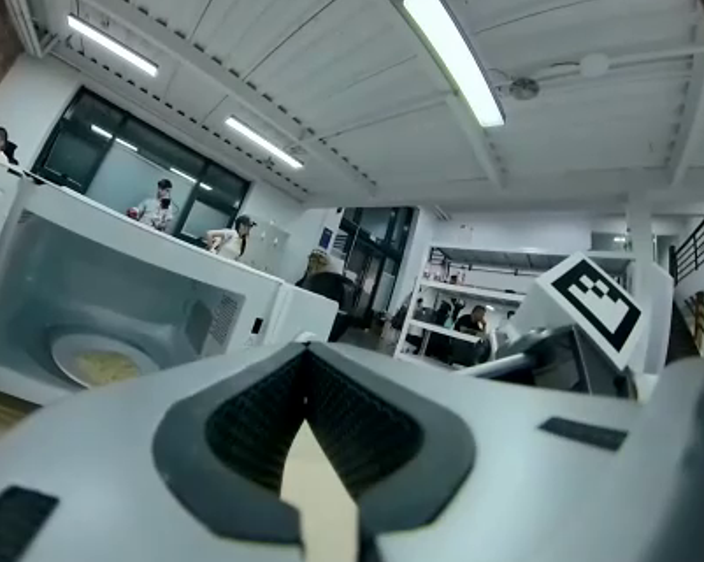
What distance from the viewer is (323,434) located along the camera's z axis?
10.8cm

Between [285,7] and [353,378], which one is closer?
[353,378]

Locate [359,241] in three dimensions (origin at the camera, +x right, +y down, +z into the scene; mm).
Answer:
(110, -571, 3890)

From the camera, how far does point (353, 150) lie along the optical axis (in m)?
2.651

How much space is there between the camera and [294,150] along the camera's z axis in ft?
8.976

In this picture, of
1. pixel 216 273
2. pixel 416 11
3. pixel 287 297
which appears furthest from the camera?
pixel 416 11

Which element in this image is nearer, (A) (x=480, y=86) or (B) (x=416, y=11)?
(B) (x=416, y=11)

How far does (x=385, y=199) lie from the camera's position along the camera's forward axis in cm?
331.3

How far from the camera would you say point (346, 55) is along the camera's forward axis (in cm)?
141.6

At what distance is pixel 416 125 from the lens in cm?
200.1

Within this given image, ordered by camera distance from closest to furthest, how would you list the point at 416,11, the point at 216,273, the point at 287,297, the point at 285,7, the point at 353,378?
the point at 353,378, the point at 216,273, the point at 287,297, the point at 416,11, the point at 285,7

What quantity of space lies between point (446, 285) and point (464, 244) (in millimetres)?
393

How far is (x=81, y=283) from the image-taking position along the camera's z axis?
30.9 cm

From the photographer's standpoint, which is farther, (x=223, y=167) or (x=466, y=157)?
(x=223, y=167)

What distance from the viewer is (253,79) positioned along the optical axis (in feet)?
5.940

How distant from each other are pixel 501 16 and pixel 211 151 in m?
3.366

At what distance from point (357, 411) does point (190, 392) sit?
0.052 meters

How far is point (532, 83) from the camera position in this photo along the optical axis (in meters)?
1.035

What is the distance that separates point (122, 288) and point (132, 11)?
2.486 meters

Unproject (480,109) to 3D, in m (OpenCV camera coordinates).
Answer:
(0.804, -0.963, 1.323)

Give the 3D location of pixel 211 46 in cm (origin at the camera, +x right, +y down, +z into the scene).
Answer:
(-111.9, -190.4, 144.1)

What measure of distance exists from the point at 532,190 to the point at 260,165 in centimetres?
333.6

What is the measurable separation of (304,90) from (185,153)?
205.8 cm
